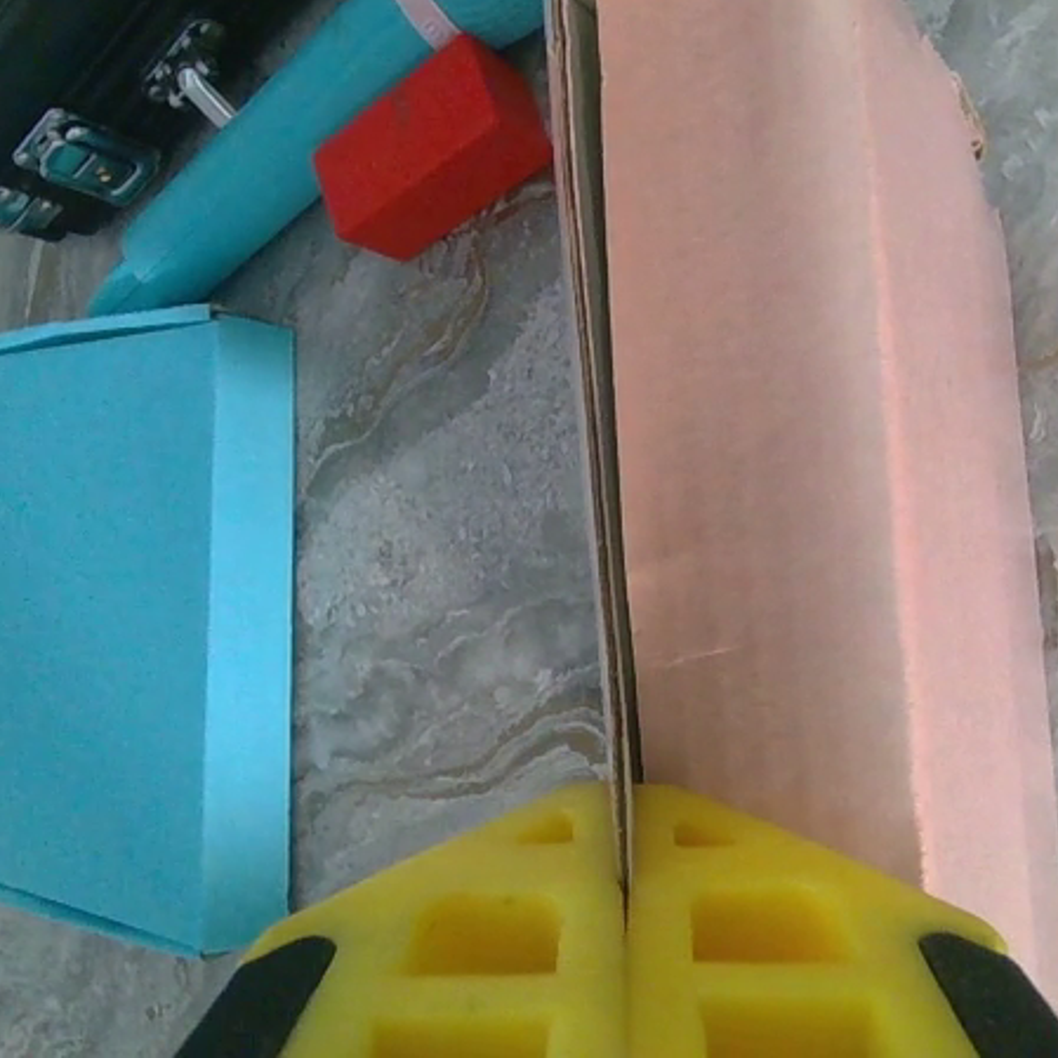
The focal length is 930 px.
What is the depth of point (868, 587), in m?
0.085
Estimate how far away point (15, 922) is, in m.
0.370
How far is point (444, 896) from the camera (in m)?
0.069
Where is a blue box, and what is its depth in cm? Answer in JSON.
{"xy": [135, 434], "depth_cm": 29.8}
